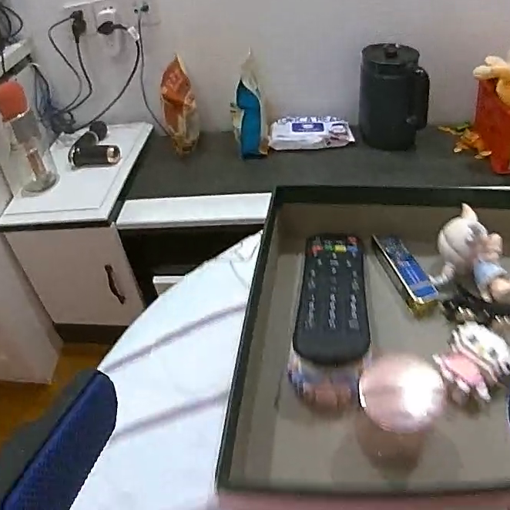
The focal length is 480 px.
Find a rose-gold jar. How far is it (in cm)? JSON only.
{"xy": [403, 397], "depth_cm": 23.0}
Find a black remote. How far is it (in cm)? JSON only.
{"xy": [330, 325], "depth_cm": 28.0}
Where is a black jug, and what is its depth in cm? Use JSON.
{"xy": [394, 88], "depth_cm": 98.9}
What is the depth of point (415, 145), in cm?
111.3
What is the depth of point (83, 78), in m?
1.09
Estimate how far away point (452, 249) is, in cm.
34.0
